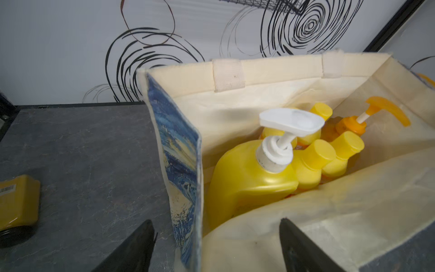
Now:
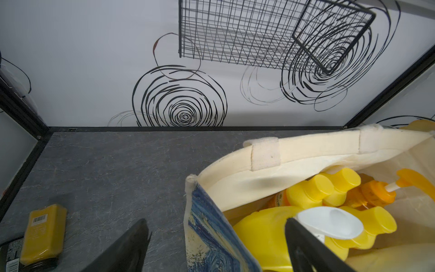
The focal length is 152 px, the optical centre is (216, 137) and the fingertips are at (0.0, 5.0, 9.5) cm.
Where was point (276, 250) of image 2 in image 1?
[248, 176]
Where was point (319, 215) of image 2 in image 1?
[282, 114]
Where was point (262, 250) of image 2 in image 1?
[234, 178]
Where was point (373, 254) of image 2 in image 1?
[345, 176]
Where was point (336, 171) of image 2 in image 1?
[309, 108]
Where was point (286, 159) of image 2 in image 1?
[251, 81]
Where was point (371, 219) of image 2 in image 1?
[342, 143]
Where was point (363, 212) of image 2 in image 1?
[334, 140]
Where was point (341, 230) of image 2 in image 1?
[303, 124]
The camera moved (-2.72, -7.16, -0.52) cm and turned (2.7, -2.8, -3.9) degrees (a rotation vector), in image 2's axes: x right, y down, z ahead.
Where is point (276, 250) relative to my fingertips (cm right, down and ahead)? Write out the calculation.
Match in image 1: (248, 176)
Lens distortion: small
With the camera's turn undone = (248, 176) rotated by (-2.7, 2.8, 3.9) degrees = (253, 187)
Shift in y = 187 − 250 = -63 px
Pixels from centre = 187 − 137 = 50 px
Depth = (focal length × move down − pixels from centre × move ahead) / shift = (152 × (-7.16) − 50 × (-0.52)) / (-63) = (-1088.32 − (-26)) / (-63) = -1062.32 / (-63) = 16.9 cm
Right of the camera ≈ 6.6 cm
Down from the camera ≈ 11.8 cm
Offset = (right, down, depth) − fingertips = (6.6, 11.8, 16.9) − (0.0, 5.0, 9.5) = (6.6, 6.8, 7.4) cm
Would closing now pinch that exact spot? no
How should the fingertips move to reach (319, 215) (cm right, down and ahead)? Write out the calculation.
Match in image 1: (282, 114)
Lens distortion: small
With the camera's turn undone = (282, 114) rotated by (-2.7, 2.8, 3.9) degrees = (292, 126)
Shift in y = 126 − 215 = -89 px
Pixels from centre = 126 − 137 = -11 px
Depth = (focal length × move down − pixels from centre × move ahead) / shift = (152 × (-7.16) − (-11) × (-0.52)) / (-89) = (-1088.32 − 5.72) / (-89) = -1094.04 / (-89) = 12.3 cm
Right of the camera ≈ 8.4 cm
Down from the camera ≈ 6.0 cm
Offset = (right, down, depth) − fingertips = (8.4, 6.0, 12.3) − (0.0, 5.0, 9.5) = (8.4, 1.0, 2.8) cm
Would closing now pinch that exact spot? no
